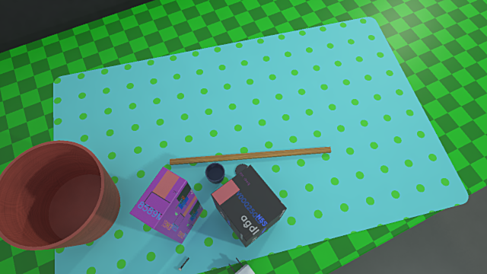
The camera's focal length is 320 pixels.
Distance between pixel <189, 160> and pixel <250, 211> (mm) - 160 millimetres
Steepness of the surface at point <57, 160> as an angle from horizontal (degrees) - 82 degrees
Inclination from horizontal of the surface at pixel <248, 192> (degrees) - 0 degrees
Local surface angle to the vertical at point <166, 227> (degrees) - 0 degrees
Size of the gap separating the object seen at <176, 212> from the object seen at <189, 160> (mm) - 58 millimetres
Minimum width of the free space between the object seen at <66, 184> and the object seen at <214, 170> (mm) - 132 millimetres
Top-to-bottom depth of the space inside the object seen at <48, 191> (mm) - 97 millimetres
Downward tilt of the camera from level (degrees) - 66 degrees
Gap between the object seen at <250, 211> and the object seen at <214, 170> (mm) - 26 millimetres
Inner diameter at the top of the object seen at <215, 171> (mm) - 27 millimetres
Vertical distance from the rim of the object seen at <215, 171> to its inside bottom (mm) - 17 millimetres
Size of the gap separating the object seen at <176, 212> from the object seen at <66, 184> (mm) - 64 millimetres
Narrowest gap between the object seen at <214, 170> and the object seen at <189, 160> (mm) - 11 millimetres
